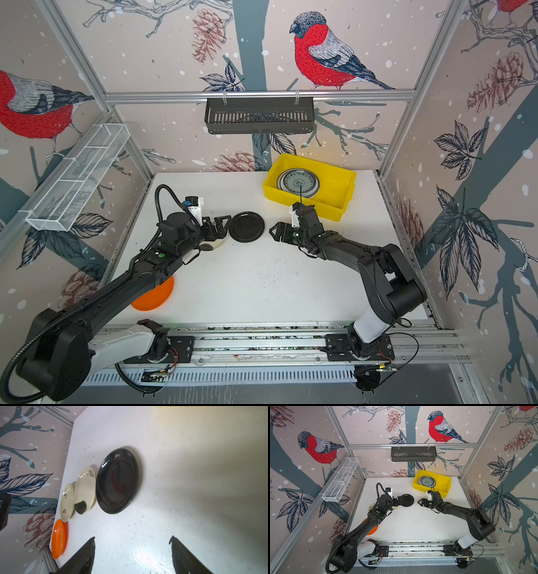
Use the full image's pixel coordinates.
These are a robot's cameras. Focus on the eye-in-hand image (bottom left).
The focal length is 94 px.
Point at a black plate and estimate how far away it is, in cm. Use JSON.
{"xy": [117, 481], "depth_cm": 24.0}
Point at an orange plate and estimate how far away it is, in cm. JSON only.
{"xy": [59, 539], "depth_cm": 42.8}
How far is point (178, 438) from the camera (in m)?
0.163
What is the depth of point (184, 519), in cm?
13.9
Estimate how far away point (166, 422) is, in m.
0.183
